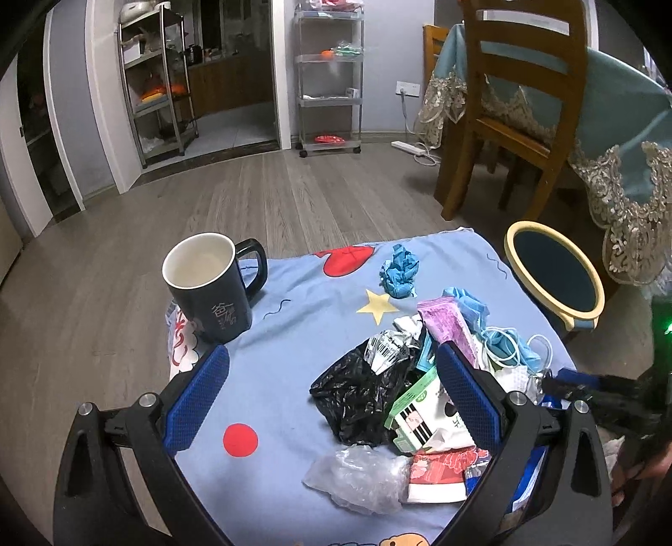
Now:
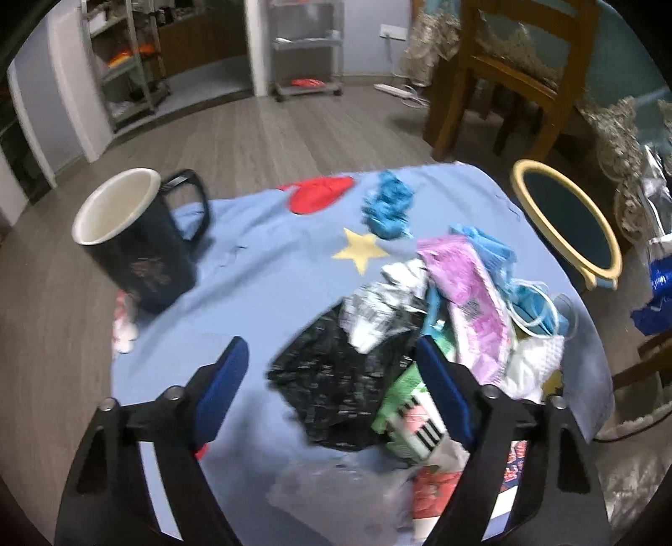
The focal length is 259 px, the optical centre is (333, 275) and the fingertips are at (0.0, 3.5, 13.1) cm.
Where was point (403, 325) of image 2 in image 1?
[405, 356]
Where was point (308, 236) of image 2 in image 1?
[339, 295]
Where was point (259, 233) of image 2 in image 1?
[301, 290]
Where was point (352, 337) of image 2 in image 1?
[371, 366]
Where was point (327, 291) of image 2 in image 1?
[353, 336]
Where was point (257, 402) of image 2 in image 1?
[299, 413]
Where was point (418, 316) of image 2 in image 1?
[415, 350]
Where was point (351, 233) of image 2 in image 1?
[371, 293]
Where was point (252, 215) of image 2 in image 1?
[295, 276]
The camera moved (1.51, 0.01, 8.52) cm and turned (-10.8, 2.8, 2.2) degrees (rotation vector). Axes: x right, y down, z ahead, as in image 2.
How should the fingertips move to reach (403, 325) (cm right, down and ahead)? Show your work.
Same point in image 1: (405, 356)
Lens distortion: too large to triangulate
Estimated depth ≈ 13.6 cm
Right of the camera = (x - centre x) * depth / focal length = (403 - 333) * 13.6 / 259 = 3.7 cm
Down from the camera = (y - centre y) * depth / focal length = (325 - 275) * 13.6 / 259 = 2.6 cm
Offset = (right, down, depth) - fingertips = (3.7, 2.6, 13.6) - (0.0, 3.5, 13.1) = (3.7, -0.9, 0.5) cm
Would closing now pinch that exact spot? maybe
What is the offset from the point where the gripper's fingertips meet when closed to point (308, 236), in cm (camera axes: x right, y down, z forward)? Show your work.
Same point in image 1: (339, 295)
Lens distortion: small
With the camera's turn undone = (339, 295) rotated by (10.8, -2.8, -2.2) degrees = (326, 246)
Disparity in x = 326 - 308 = 18 px
Pixels from centre = 326 - 333 = -7 px
Depth = (focal length * move right - pixels from centre * move ahead) / disparity = (259 * 1.51 - (-7) * 8.52) / 18 = (391.09 - (-59.64)) / 18 = 450.73 / 18 = 25.0 cm
Right of the camera = (x - centre x) * depth / focal length = (308 - 333) * 25.0 / 259 = -2.4 cm
Down from the camera = (y - centre y) * depth / focal length = (236 - 275) * 25.0 / 259 = -3.8 cm
Offset = (right, down, depth) - fingertips = (-2.4, -3.8, 25.0) - (0.0, 3.5, 13.1) = (-2.4, -7.3, 11.9) cm
Would closing now pinch that exact spot? no
